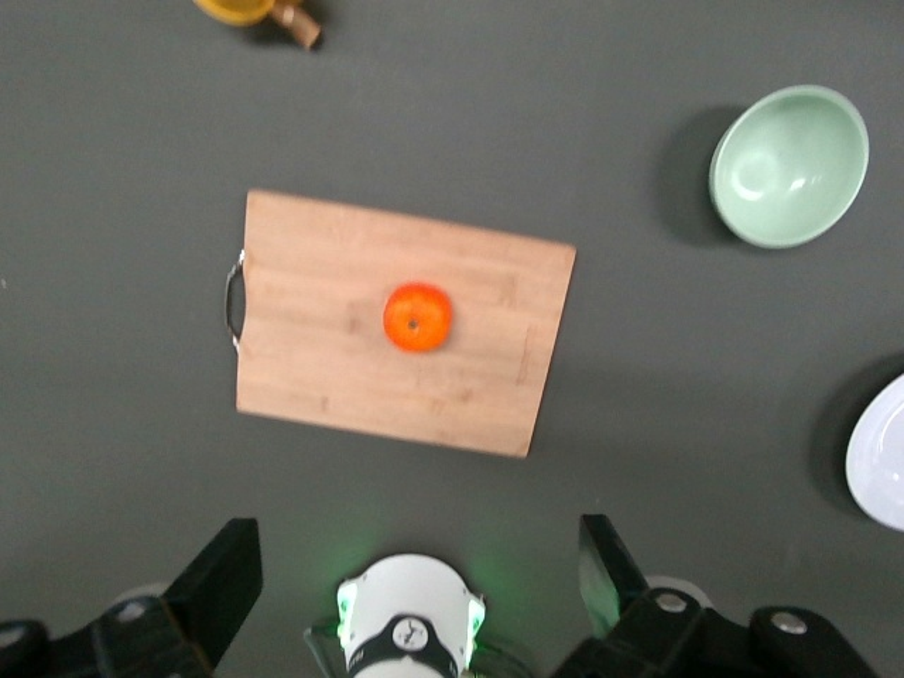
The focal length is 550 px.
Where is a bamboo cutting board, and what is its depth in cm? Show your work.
Position in the image: (325, 262)
Opposite edges: (246, 300), (551, 351)
Apparent span = √((551 - 246)² + (351 - 300)²) = 309 px
Real span ≈ 32.6 cm
Depth = focal length × real span / apparent span = 550 × 32.6 / 309 = 58.0 cm
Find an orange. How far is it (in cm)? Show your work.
Position in the image: (418, 307)
Opposite edges: (383, 317), (451, 317)
Apparent span = 451 - 383 = 68 px
Real span ≈ 6.4 cm
Depth = focal length × real span / apparent span = 550 × 6.4 / 68 = 51.8 cm
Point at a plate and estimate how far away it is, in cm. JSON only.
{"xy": [877, 438], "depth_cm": 60.2}
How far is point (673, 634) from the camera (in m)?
0.095
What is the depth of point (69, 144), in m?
0.534
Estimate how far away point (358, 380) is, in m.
0.597
